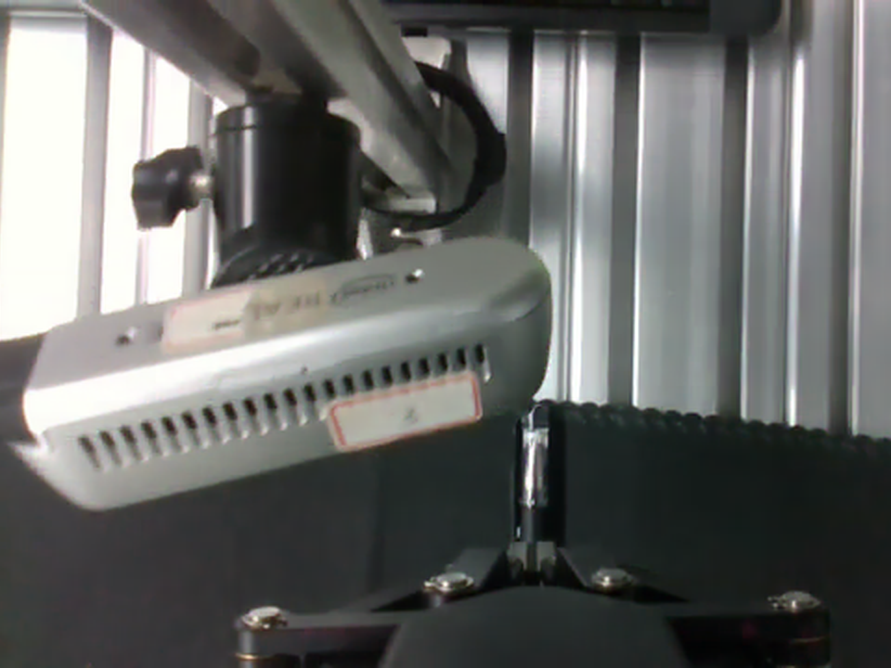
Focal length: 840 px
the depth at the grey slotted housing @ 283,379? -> roughly 12.6 cm
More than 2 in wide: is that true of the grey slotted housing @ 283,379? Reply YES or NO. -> NO
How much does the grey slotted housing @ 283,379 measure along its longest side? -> roughly 7.8 cm
